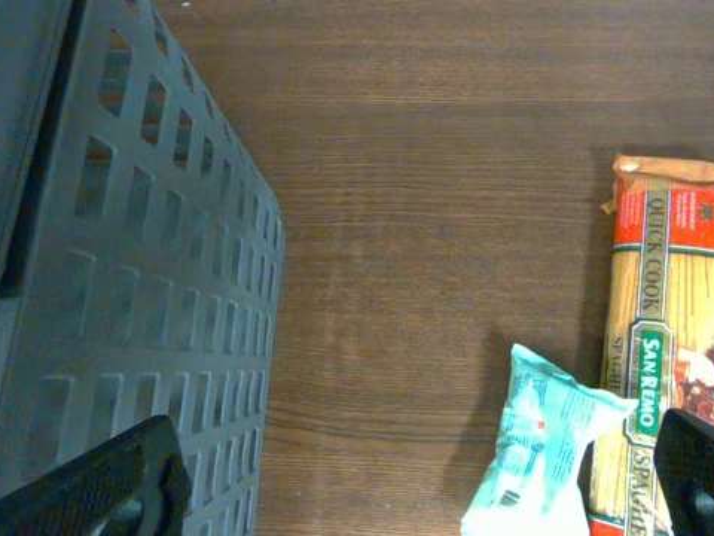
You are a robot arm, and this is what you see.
### How far is the pale teal packet @ (560, 414) in front of your fingers, counting only the direction they point, in meters? A rough figure will do. Digits only.
0.17

### How far is the grey slatted crate @ (140, 341) from where the picture was taken, in meters? A rough figure will do. Digits only.
0.18

### The grey slatted crate @ (140, 341) - right of the hand or not?
No

